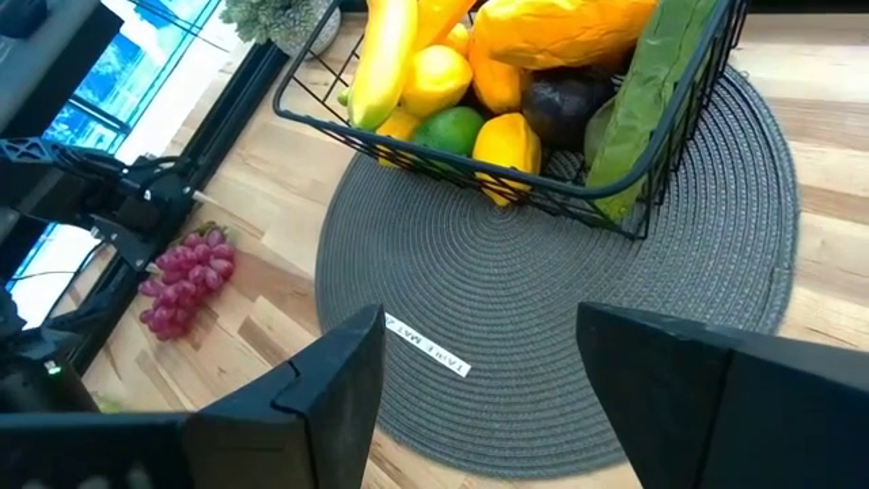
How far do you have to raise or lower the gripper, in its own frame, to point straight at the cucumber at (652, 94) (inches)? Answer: Up 1.9in.
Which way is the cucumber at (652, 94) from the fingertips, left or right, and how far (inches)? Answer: Right 4.0in.
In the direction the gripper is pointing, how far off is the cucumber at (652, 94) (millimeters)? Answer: 151mm.
